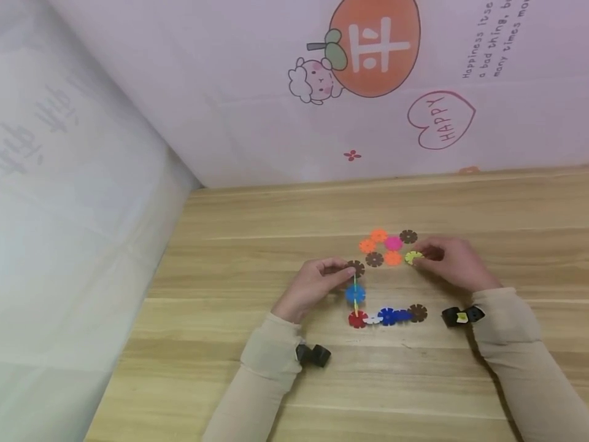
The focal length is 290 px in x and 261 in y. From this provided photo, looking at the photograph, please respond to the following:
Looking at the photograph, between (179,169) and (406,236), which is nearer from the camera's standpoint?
(406,236)

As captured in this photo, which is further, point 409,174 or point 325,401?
point 409,174

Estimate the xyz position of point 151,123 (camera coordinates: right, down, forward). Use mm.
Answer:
(-273, -207, 586)

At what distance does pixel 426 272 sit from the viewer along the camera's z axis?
0.473 m

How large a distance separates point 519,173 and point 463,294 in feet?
1.038

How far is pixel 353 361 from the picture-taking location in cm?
43.7

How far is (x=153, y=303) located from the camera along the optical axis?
572mm

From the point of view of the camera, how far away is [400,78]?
16.90 inches

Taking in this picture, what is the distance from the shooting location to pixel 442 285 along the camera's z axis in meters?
0.467

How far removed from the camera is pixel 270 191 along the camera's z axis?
2.254 ft

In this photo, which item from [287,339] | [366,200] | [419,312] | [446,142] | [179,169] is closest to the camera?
[287,339]

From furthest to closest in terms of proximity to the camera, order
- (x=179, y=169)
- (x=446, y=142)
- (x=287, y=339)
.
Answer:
(x=179, y=169) > (x=446, y=142) > (x=287, y=339)

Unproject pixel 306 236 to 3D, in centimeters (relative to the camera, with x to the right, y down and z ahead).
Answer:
(2.4, 3.4, 59.2)

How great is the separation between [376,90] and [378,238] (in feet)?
0.941

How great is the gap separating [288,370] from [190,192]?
0.545 m

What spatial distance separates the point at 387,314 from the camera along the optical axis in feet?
1.484

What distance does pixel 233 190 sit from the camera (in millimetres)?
726

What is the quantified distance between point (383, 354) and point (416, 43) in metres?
0.498

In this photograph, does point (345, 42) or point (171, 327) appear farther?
point (171, 327)

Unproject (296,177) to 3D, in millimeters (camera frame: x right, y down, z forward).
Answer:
(4, -111, 669)

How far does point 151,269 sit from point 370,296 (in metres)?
0.440

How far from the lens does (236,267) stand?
0.583 m

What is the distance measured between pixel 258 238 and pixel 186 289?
171 millimetres
